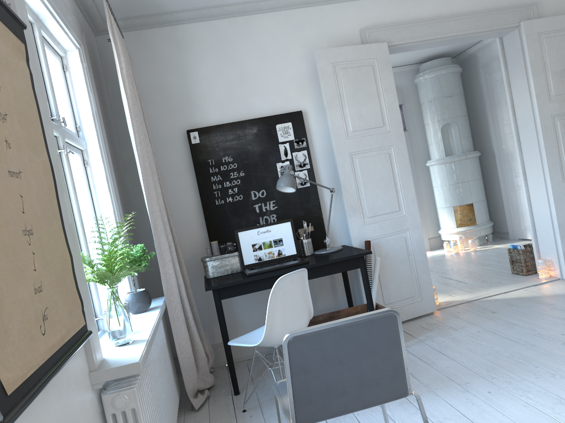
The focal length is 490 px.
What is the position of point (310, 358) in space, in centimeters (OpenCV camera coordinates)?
(10, 47, 166)

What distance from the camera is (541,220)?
4595 mm

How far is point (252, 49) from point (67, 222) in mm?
2634

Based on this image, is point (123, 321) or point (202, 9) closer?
point (123, 321)

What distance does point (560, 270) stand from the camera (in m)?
4.49

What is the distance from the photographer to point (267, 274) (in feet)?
10.7

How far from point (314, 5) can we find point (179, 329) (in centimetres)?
281

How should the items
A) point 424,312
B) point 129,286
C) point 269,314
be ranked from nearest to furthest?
point 269,314 → point 129,286 → point 424,312

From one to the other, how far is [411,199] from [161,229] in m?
2.14

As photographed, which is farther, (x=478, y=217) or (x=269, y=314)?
(x=478, y=217)

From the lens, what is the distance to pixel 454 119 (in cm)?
693

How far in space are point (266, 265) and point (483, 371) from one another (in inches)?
62.2

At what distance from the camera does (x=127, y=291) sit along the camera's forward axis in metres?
2.99

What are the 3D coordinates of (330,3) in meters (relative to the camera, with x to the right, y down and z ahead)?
(0.40, -1.82, 4.08)

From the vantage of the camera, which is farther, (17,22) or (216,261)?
(216,261)

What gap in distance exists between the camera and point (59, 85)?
2802 mm

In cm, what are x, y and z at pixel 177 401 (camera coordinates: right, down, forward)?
(-64, 112, 301)

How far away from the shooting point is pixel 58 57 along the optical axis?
283cm

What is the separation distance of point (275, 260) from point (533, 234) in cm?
272

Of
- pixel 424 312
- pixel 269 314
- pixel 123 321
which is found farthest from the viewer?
pixel 424 312

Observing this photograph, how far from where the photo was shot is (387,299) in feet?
13.3

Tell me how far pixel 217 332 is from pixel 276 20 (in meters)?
2.60

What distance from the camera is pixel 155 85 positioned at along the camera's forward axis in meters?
3.87
